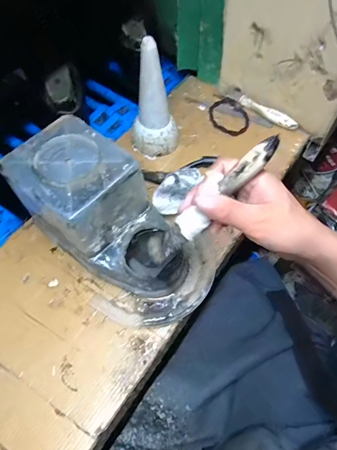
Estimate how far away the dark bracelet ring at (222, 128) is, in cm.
52.2
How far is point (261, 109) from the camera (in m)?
0.523
